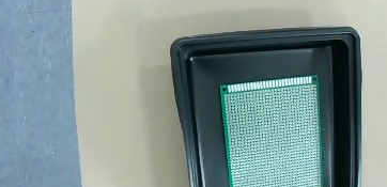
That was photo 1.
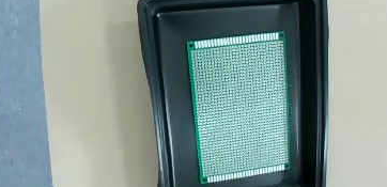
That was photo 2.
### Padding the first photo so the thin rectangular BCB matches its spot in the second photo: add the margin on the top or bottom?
bottom

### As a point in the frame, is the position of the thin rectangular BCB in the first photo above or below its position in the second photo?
below

